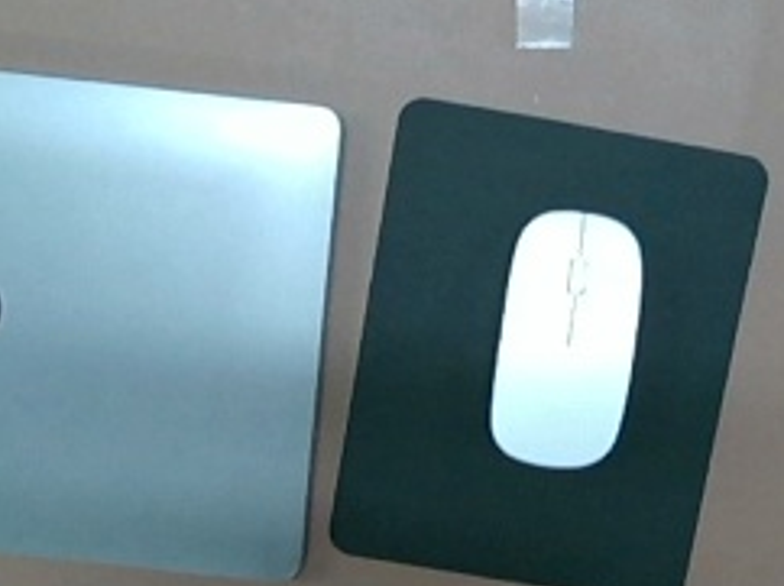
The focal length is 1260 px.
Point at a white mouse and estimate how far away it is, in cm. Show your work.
Location: (575, 280)
Endpoints: (548, 468), (586, 215)
Apparent size = √((586 - 548)² + (468 - 215)²) = 256 px
Real size ≈ 11.4 cm
Depth = focal length · real size / apparent size = 1260 · 11.4 / 256 = 56.1 cm
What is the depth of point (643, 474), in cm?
56.2
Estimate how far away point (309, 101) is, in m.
0.538
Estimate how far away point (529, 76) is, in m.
0.538
